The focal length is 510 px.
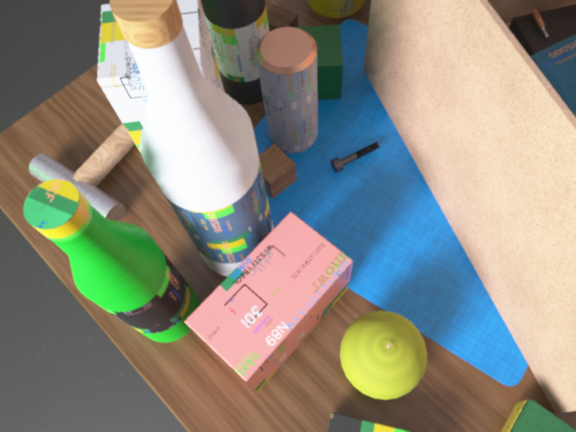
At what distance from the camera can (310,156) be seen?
543 mm

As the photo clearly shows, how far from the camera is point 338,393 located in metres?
0.441

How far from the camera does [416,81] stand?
0.463 m

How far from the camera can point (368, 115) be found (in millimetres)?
561

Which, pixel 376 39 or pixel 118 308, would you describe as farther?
pixel 376 39

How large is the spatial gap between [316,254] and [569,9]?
415 millimetres

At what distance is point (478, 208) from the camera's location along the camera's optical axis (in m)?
0.431

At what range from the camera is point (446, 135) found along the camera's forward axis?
442 millimetres

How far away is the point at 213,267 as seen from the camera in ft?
1.567

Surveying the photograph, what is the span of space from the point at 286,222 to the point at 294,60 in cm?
13.7

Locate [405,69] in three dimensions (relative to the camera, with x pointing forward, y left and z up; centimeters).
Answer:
(47.6, -11.1, 13.8)

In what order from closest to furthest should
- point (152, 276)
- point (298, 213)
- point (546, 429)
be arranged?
1. point (152, 276)
2. point (546, 429)
3. point (298, 213)

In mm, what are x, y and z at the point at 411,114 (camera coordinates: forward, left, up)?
(501, -122, 101)

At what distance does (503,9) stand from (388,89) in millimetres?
179

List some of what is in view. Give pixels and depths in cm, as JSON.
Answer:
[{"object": "bottle", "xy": [195, 139], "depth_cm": 29.9}, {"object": "box", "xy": [273, 300], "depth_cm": 39.8}, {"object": "bolt", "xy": [352, 157], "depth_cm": 52.7}, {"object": "block", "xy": [277, 171], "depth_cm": 50.0}]

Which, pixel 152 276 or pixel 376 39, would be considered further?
pixel 376 39

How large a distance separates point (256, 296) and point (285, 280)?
26mm

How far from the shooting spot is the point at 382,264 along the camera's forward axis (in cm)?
48.8
